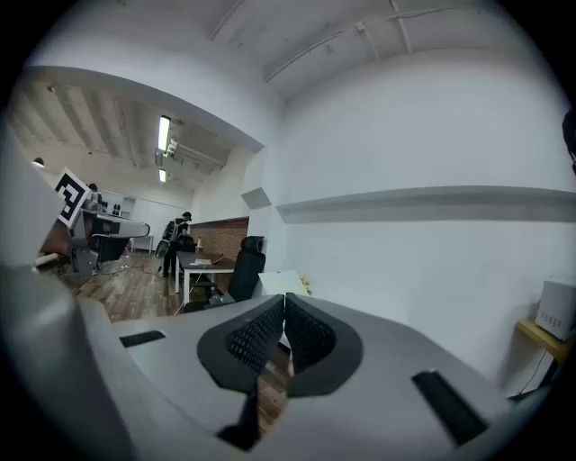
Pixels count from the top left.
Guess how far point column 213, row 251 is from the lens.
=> 2802 millimeters
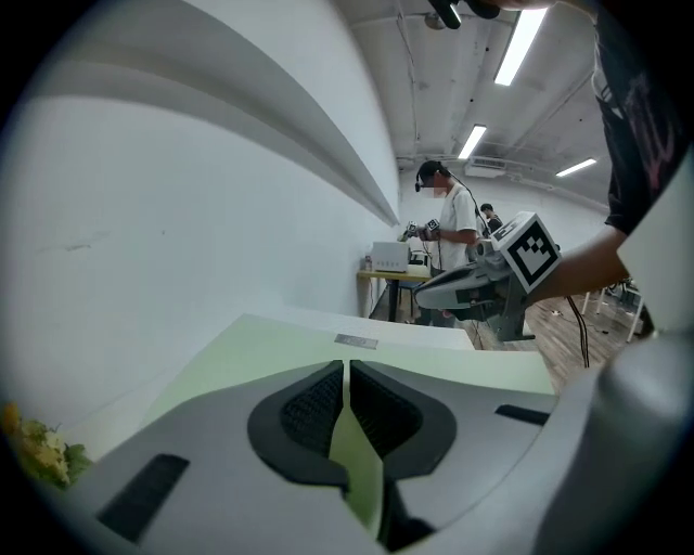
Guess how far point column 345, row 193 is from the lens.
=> 1079 millimeters
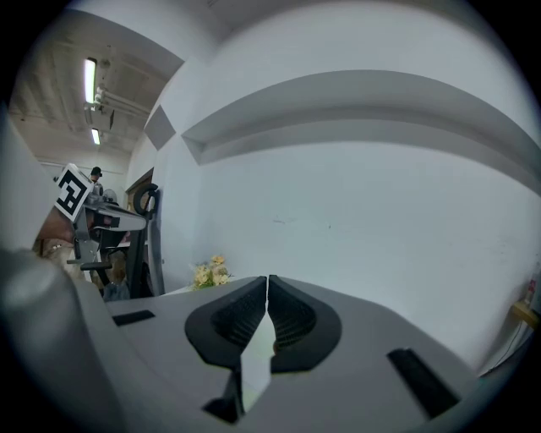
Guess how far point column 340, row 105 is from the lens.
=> 347 millimeters
